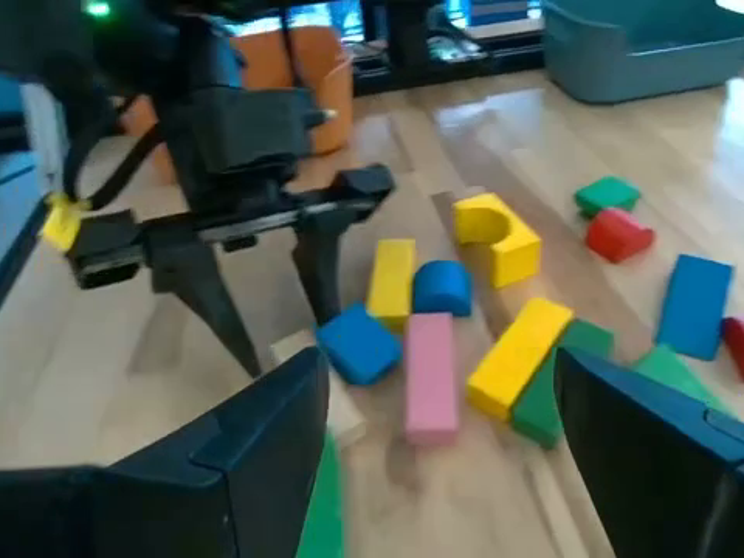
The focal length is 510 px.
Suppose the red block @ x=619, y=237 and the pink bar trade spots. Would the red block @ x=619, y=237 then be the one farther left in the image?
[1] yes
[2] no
1
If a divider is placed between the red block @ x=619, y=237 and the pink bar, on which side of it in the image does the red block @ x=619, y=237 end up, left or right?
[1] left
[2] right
2
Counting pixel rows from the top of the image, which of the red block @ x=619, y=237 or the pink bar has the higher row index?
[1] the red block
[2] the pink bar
2
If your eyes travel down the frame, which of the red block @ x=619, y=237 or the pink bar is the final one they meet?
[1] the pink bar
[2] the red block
1
